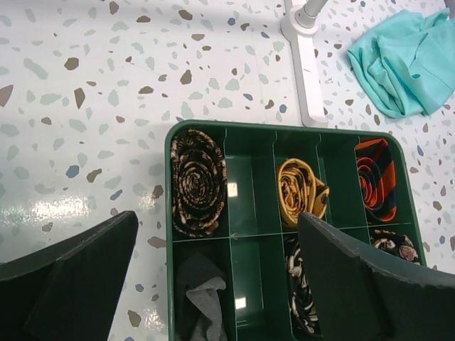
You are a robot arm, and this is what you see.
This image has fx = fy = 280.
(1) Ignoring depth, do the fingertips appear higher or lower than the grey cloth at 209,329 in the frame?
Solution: higher
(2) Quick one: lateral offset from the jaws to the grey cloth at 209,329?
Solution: 13 millimetres to the left
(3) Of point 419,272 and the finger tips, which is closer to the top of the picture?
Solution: the finger tips
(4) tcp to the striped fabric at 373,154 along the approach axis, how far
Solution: roughly 190 millimetres
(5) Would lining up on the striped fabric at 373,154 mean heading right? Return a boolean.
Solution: true
